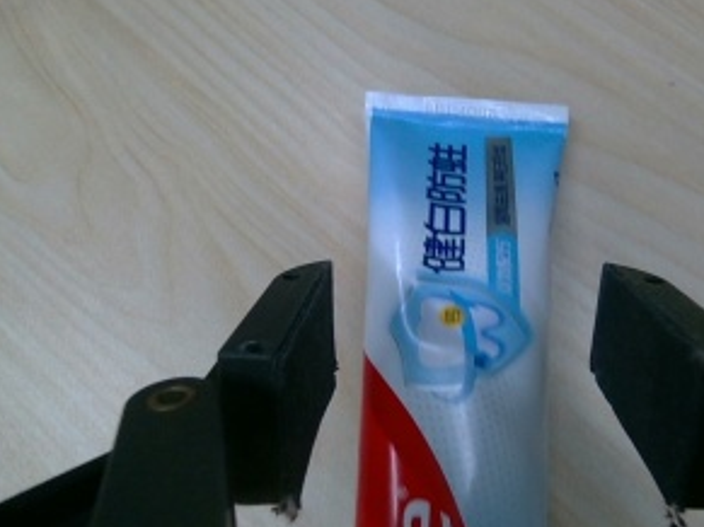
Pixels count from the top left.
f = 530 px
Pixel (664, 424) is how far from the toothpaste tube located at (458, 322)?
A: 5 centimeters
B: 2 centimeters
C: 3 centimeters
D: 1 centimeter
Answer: A
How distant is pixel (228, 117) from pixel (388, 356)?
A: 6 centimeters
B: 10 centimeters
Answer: B
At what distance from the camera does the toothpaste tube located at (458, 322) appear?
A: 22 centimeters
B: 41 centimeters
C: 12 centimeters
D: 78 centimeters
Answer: C
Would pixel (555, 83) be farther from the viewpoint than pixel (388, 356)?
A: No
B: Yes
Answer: B
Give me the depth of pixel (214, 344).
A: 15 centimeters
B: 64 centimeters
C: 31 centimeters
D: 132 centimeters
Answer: A
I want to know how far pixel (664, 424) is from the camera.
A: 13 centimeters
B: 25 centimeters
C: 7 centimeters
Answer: C
